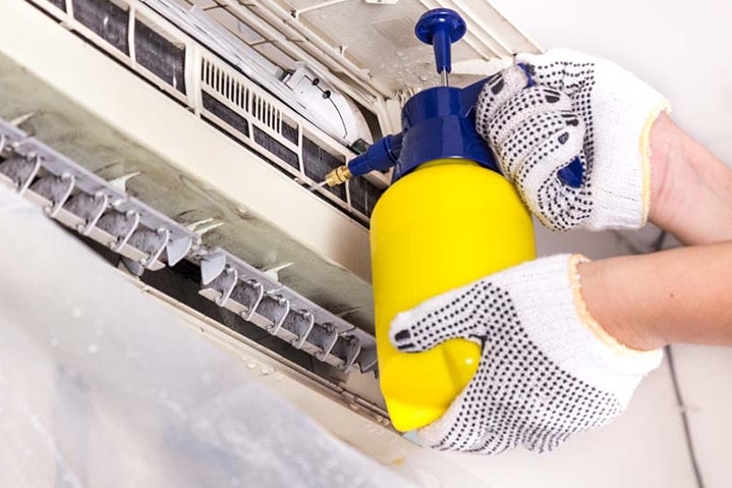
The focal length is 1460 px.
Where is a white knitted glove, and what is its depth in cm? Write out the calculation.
Position in the image: (524, 359)
Opposite edges: (392, 340), (655, 367)
Size in pixels = sqrt((655 - 392)^2 + (367 - 340)^2) = 264 px
Actual size: about 17.1 cm
Depth = focal length * actual size / size in pixels = 1460 * 17.1 / 264 = 94.6 cm
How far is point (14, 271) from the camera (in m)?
0.836
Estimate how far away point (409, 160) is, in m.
1.045
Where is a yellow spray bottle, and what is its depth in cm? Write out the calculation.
Position in the image: (435, 229)
Opposite edges: (423, 425), (450, 12)
Size in pixels = sqrt((450 - 423)^2 + (425 - 12)^2) = 414 px
Actual size: about 28.7 cm
Depth = focal length * actual size / size in pixels = 1460 * 28.7 / 414 = 101.2 cm
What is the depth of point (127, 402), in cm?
83.3
